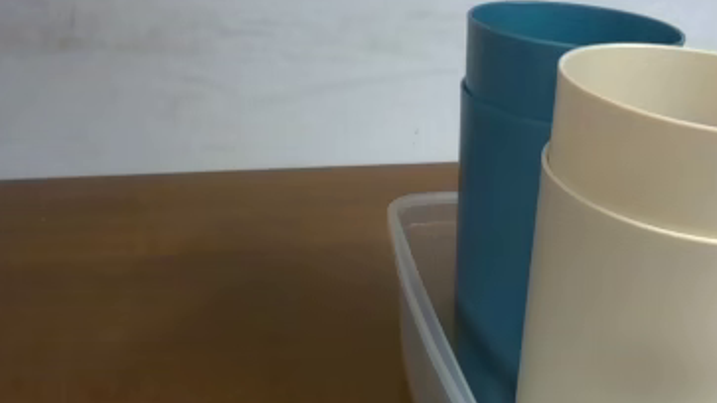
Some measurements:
depth from camera for the white wall @ x=190, y=12
Answer:
about 22.0 inches
which one is more distant point x=204, y=155 or the cream cup @ x=686, y=251
Answer:
point x=204, y=155
Figure out whether point x=421, y=188 or the blue cup @ x=498, y=172 is nearer the camera.
Answer:
the blue cup @ x=498, y=172
how far is it the blue cup @ x=498, y=172 to the cream cup @ x=686, y=251
Answer:
about 4.3 inches
i need the depth for point x=91, y=186
Answer:
about 23.4 inches
Does point x=520, y=40 or point x=567, y=68 sit farther from the camera?
Answer:
point x=520, y=40
